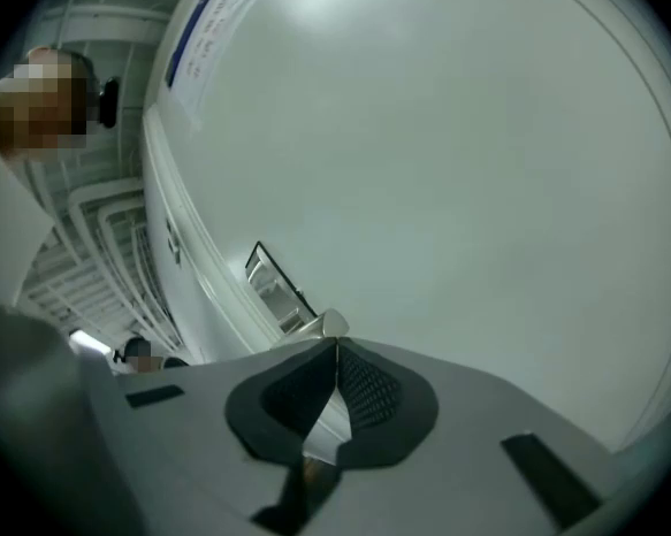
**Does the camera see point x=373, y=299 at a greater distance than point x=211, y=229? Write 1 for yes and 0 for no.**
0

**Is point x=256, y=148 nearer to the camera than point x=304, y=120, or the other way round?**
Point x=304, y=120

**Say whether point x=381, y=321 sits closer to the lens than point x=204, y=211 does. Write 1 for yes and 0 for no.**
1

